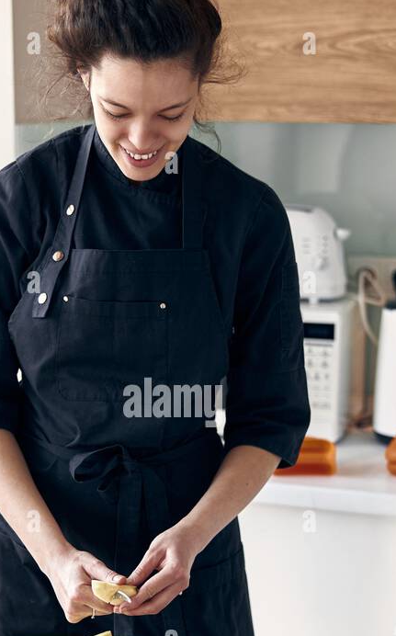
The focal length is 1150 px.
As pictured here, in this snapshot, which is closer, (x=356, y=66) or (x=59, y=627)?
(x=59, y=627)

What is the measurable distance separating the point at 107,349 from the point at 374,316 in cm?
126

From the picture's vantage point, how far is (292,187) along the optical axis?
2.68 meters

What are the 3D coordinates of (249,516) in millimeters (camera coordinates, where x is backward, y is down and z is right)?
(-2189, 379, 99)

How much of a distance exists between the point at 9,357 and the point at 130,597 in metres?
0.42

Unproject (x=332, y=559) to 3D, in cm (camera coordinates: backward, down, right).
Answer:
(-214, 45, 25)

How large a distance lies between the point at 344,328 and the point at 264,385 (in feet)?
2.97

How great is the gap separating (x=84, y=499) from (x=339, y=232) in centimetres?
117

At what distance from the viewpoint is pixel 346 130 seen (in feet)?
8.59

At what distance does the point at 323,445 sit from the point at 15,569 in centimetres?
88

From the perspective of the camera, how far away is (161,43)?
129 cm

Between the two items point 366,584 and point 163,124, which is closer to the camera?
point 163,124

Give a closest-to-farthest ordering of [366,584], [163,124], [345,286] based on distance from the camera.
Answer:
[163,124], [366,584], [345,286]

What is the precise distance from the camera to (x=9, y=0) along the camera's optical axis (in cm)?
210

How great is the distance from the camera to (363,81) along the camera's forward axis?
2252mm

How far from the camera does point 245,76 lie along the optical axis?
2304 mm

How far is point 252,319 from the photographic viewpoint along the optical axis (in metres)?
1.53

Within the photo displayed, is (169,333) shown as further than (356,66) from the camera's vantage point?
No

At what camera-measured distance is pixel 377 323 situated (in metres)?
2.62

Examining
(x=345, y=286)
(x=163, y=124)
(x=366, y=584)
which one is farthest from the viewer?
(x=345, y=286)

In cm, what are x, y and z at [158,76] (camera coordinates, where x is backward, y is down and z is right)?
(-130, -26, -4)

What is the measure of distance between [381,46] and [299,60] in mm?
158

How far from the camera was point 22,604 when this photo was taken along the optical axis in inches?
58.3
